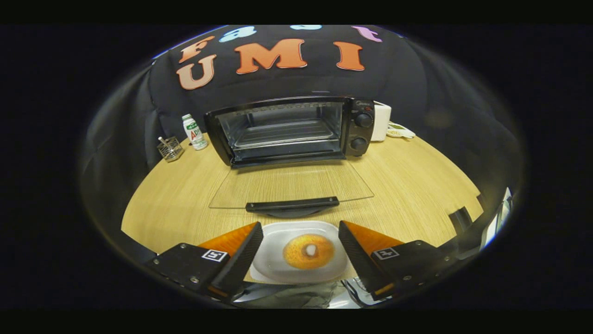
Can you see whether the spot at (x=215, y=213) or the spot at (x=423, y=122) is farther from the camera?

The spot at (x=423, y=122)

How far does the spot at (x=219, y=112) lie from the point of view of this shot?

Approximately 0.260 m

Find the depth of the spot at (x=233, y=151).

Approximately 0.347 m

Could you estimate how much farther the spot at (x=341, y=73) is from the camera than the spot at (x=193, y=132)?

Approximately 0.147 m

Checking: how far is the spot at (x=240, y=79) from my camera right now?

Approximately 0.634 m

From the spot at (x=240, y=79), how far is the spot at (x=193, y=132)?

Approximately 0.447 m

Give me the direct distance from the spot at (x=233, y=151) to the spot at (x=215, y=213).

Approximately 0.177 m

